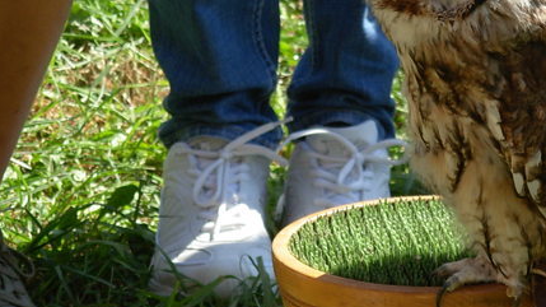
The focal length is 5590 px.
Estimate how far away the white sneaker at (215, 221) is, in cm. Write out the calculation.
Opposite edges: (217, 137), (217, 296)
True size across the line of sight: about 11.7 cm
Size in the image = 296 - 137 = 159 px
Depth = focal length * true size / size in the image = 5590 * 11.7 / 159 = 411.3 cm
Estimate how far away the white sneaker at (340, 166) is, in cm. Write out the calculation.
Opposite edges: (284, 179), (401, 147)
True size across the line of sight: about 8.9 cm
Size in the image = sqrt((401 - 284)^2 + (179 - 147)^2) = 121 px
Depth = focal length * true size / size in the image = 5590 * 8.9 / 121 = 411.2 cm
